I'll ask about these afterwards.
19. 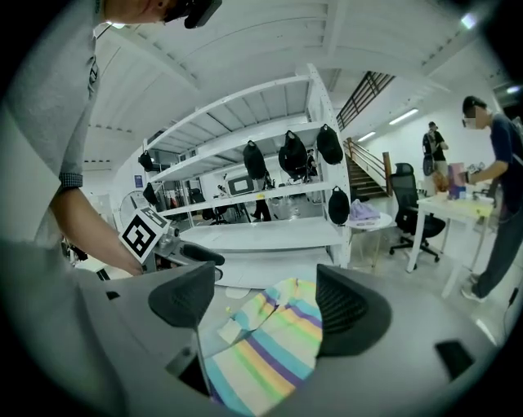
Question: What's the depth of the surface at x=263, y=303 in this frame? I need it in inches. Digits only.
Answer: 15

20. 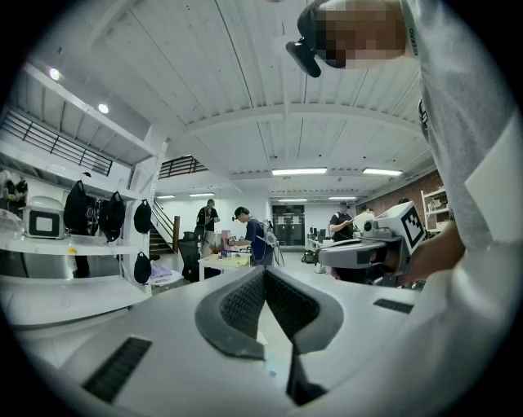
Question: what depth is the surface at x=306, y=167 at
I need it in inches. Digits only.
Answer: 96

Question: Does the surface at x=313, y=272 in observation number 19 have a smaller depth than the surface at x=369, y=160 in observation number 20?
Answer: yes

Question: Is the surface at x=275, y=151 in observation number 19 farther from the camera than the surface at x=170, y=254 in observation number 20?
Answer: no

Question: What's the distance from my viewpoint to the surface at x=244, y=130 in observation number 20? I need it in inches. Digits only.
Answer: 77

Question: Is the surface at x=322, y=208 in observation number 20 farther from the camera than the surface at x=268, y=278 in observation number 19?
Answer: yes

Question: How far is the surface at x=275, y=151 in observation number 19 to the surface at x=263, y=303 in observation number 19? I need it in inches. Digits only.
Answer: 52

